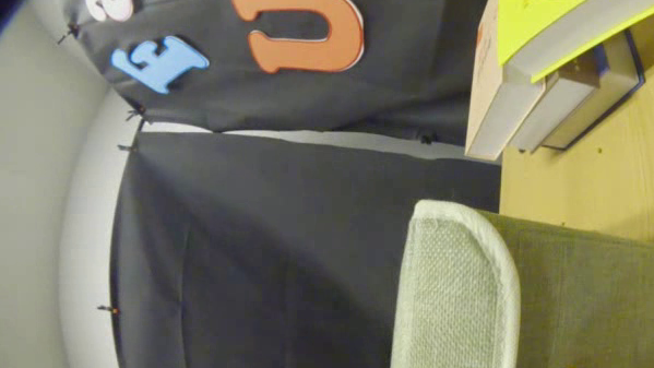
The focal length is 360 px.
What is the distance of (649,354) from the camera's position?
0.11 meters

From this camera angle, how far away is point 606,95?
0.787 ft

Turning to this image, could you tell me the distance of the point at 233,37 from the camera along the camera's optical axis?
2.792 feet

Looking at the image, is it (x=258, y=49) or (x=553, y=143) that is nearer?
(x=553, y=143)

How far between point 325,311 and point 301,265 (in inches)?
6.61

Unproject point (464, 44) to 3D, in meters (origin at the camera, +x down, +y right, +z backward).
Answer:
(-0.319, 0.234, -0.611)

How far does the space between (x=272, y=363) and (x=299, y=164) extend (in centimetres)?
70.2

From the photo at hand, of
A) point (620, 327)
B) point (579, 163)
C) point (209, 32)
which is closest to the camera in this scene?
point (620, 327)

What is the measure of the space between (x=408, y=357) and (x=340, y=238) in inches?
35.39

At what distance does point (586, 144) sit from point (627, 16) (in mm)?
213

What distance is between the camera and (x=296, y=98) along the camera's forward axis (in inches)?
40.59

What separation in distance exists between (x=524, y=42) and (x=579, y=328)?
23.2cm

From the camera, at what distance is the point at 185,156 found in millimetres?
1335

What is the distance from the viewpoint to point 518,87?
0.862ft

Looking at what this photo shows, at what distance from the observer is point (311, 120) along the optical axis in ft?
3.69

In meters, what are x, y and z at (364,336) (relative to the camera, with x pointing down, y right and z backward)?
(0.490, 0.081, -0.930)

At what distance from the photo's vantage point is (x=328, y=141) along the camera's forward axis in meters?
1.14

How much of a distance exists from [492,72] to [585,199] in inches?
7.24

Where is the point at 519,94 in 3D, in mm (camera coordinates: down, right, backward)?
(-96, 157, -271)

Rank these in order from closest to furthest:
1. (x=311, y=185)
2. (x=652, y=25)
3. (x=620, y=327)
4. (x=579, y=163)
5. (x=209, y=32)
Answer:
(x=620, y=327), (x=652, y=25), (x=579, y=163), (x=209, y=32), (x=311, y=185)

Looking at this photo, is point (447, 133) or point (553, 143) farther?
point (447, 133)

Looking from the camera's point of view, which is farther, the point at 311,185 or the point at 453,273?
the point at 311,185

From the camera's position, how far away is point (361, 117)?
1.01m
